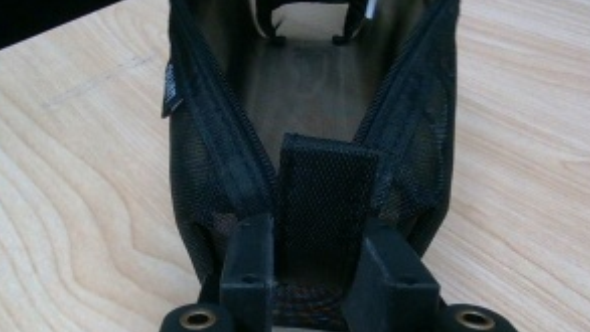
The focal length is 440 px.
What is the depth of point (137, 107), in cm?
23.6
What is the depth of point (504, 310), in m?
0.151
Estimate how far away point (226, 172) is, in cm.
9.5
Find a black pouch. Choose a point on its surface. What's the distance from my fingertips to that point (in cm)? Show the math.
Where the fingertips would meet: at (301, 258), depth: about 11.2 cm
Black pouch: at (311, 111), depth: about 21.2 cm
Ahead = object depth - fingertip depth = 21.2 - 11.2 = 10.0 cm
Right of the fingertips: about 1.2 cm
Down from the fingertips: about -6.5 cm
Total distance = sqrt(ahead^2 + right^2 + down^2) = sqrt(10.0^2 + 1.2^2 + (-6.5)^2) = 12.0 cm
